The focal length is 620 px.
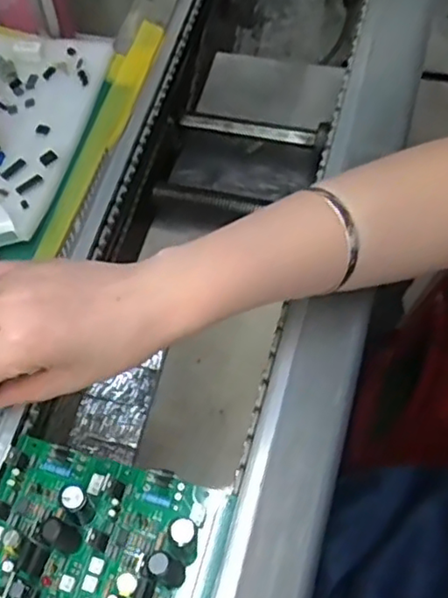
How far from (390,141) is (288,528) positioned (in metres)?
0.280

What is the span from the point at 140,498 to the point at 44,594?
74 mm

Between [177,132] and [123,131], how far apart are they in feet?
0.419

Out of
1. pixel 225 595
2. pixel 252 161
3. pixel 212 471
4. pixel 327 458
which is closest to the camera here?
pixel 225 595

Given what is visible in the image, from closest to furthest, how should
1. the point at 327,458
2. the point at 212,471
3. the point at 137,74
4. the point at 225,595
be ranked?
1. the point at 225,595
2. the point at 327,458
3. the point at 212,471
4. the point at 137,74

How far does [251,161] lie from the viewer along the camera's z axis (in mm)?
618

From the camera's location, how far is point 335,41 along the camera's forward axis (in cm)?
77.4

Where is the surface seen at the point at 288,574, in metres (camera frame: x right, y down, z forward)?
(0.034, 0.143, 0.313)

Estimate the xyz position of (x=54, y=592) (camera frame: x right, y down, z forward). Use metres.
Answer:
(-0.090, 0.156, 0.305)

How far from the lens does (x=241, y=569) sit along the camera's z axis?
0.308 meters

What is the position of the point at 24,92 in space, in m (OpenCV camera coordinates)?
(-0.149, -0.149, 0.483)

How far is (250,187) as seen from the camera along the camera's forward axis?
60.0 centimetres

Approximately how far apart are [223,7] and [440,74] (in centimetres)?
25.2

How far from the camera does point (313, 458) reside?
346 mm

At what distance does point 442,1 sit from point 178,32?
31.4cm

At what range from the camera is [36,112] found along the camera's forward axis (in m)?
0.469

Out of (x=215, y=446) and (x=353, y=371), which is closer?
(x=353, y=371)

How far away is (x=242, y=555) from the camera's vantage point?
313mm

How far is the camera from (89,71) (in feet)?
1.610

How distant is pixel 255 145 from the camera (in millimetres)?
612

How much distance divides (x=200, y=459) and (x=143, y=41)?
0.322m
